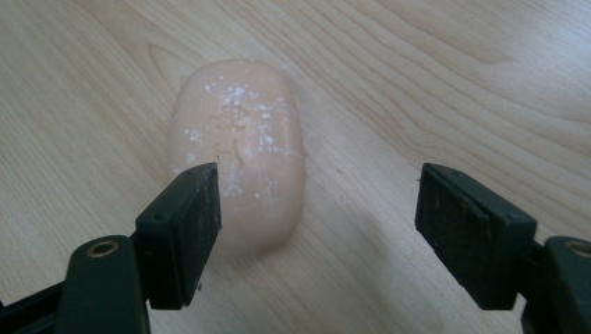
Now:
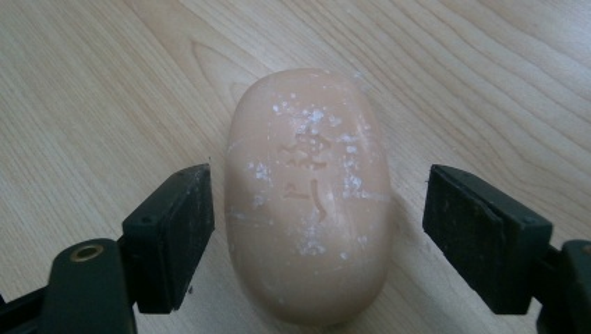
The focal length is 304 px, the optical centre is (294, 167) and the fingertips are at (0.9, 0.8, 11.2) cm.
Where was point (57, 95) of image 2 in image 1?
[30, 91]
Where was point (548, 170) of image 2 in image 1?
[437, 134]
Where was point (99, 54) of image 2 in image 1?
[68, 57]
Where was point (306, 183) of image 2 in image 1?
[229, 142]
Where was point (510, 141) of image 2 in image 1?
[408, 113]
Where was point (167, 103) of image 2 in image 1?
[126, 95]
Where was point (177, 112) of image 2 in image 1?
[135, 101]
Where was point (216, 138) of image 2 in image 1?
[167, 120]
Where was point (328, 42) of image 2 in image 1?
[262, 41]
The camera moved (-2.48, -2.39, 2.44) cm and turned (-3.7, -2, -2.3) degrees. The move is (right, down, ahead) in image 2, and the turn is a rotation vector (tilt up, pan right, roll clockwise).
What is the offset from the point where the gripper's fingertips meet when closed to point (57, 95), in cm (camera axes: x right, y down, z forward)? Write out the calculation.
Same point in image 1: (30, 91)
Lens distortion: small
Corrected for the turn = (30, 91) rotated by (3.7, 2, 2.3) degrees = (47, 62)
Shift in y = 62 - 95 = -33 px
Pixels from centre = 62 - 167 = -105 px
Depth = (focal length * move down - pixels from centre * move ahead) / shift = (304 * (-2.39) - (-105) * 2.44) / (-33) = (-726.56 - (-256.2)) / (-33) = -470.36 / (-33) = 14.3 cm
Right of the camera: about -11.3 cm
Down from the camera: about -3.5 cm
From the fingertips = (right, down, depth) - fingertips = (-11.3, -3.5, 14.3) - (0.9, 0.8, 11.2) = (-12.2, -4.3, 3.1) cm
Is that point where the fingertips would close? no
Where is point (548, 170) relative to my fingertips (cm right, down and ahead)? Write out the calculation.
Same point in image 1: (437, 134)
Lens distortion: small
Corrected for the turn = (437, 134) rotated by (3.7, 2, 2.3) degrees = (453, 119)
Shift in x = 453 - 548 = -95 px
Pixels from centre = 453 - 294 = 159 px
Depth = (focal length * move right - pixels from centre * move ahead) / shift = (304 * (-2.48) - 159 * 2.44) / (-95) = (-753.92 - 387.96) / (-95) = -1141.88 / (-95) = 12.0 cm
Right of the camera: about 10.2 cm
Down from the camera: about 0.1 cm
From the fingertips = (right, down, depth) - fingertips = (10.2, 0.1, 12.0) - (0.9, 0.8, 11.2) = (9.3, -0.7, 0.8) cm
Is that point where the fingertips would close? no
